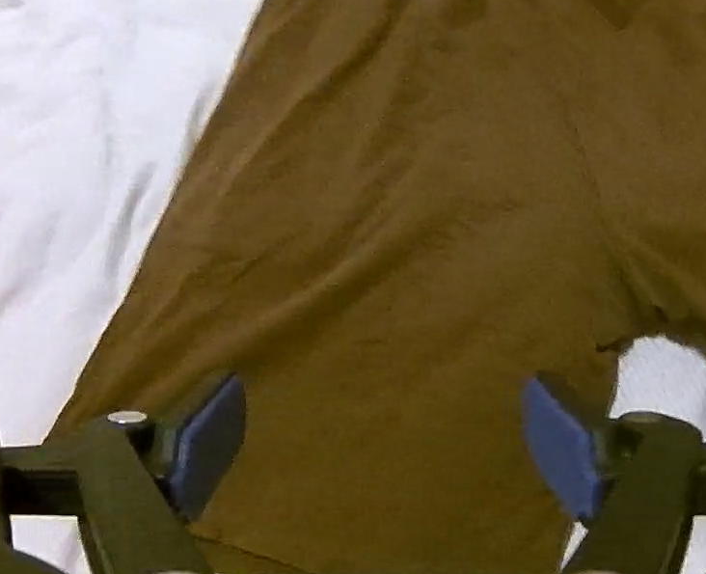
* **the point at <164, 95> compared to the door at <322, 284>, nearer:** door not visible
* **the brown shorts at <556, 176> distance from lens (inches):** 14.0
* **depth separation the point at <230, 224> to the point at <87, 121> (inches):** 3.2
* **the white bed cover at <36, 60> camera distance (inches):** 20.2
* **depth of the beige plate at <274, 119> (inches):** not in view
